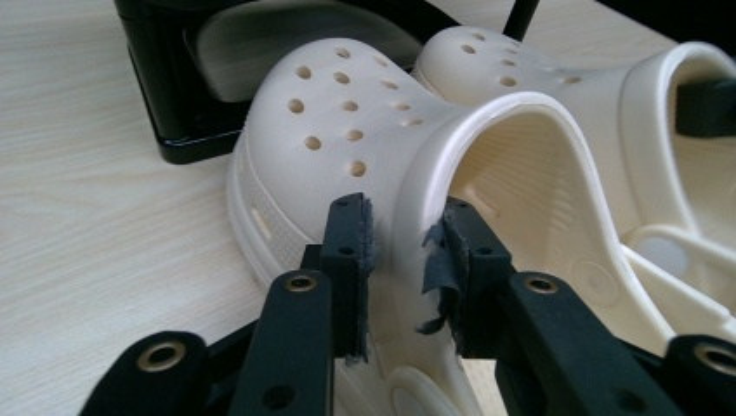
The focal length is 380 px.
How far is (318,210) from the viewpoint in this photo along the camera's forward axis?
0.380 ft

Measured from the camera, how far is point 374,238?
0.312 feet

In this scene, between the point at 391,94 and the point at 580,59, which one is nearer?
the point at 391,94

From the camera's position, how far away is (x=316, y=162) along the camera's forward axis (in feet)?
0.418

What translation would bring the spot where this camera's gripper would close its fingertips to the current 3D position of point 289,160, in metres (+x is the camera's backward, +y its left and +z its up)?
(-0.019, 0.037, 0.024)

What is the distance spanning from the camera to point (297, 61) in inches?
6.63

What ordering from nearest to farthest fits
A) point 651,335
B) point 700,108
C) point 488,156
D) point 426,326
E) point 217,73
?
point 426,326
point 651,335
point 488,156
point 700,108
point 217,73

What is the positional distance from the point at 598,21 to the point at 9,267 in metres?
0.553

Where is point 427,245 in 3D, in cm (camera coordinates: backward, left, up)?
(-8.6, -1.4, -0.8)

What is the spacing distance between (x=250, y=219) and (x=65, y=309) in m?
0.086

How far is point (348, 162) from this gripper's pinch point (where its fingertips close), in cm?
2.8

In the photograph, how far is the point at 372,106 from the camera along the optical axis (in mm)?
147

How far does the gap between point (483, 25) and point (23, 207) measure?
0.395 meters

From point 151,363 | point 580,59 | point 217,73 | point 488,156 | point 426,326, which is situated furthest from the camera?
point 580,59

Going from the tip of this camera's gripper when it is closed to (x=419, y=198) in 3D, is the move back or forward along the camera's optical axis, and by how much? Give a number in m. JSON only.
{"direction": "back", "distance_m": 0.026}

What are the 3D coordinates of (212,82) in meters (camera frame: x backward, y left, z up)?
(-0.265, 0.110, 0.089)

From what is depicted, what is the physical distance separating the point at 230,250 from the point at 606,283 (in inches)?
6.13

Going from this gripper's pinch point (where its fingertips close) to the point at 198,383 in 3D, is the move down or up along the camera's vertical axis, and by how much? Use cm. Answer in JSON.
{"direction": "down", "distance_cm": 1.9}

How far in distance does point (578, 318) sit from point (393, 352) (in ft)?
0.148

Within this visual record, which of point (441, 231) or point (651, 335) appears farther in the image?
point (651, 335)

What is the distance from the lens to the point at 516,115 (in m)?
0.107

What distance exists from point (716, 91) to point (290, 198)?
0.194 m

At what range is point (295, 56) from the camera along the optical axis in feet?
0.562

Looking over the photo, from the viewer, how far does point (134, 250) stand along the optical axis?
0.174m

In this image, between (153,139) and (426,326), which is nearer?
(426,326)

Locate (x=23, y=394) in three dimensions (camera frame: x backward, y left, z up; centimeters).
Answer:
(-13.3, 12.2, -6.6)

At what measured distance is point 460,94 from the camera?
18.8cm
